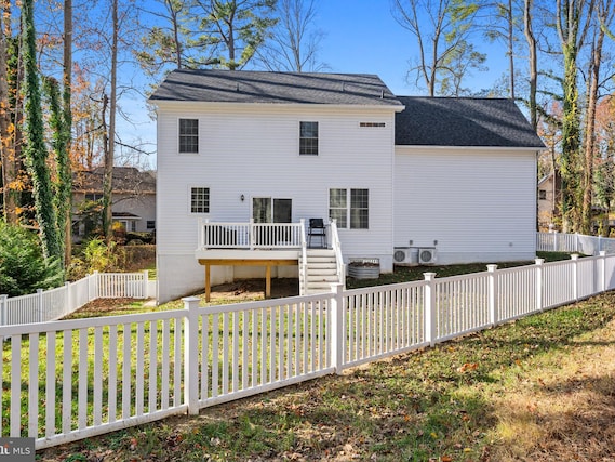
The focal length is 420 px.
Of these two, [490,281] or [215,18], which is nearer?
[490,281]

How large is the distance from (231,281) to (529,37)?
2099 centimetres

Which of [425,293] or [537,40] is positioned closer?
[425,293]

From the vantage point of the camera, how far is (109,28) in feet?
66.9

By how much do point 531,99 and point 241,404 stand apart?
23727 millimetres

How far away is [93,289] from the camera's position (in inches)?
580

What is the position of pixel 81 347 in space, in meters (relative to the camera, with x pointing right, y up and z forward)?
(-1.82, -0.94, 3.36)

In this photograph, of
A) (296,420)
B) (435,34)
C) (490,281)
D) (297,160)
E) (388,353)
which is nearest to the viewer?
(296,420)

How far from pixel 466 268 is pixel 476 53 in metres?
17.1

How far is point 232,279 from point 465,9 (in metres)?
20.9

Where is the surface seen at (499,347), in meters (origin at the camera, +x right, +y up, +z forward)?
(2.93, -1.78, 6.37)

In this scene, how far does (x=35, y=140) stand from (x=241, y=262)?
8.30 metres

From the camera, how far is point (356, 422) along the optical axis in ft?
13.1

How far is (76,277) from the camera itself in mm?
17711

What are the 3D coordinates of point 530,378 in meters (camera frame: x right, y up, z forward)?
(2.71, -1.79, 5.10)

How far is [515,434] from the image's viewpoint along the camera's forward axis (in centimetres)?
369

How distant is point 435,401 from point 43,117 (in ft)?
52.2

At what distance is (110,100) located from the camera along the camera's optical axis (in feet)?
69.8

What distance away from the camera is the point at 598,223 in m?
27.4

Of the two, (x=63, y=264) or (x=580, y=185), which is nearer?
(x=63, y=264)

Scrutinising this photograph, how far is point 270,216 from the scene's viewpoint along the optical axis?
14034 millimetres

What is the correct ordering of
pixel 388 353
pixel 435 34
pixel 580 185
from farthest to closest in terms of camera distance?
pixel 435 34 > pixel 580 185 > pixel 388 353

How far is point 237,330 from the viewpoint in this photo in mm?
4376
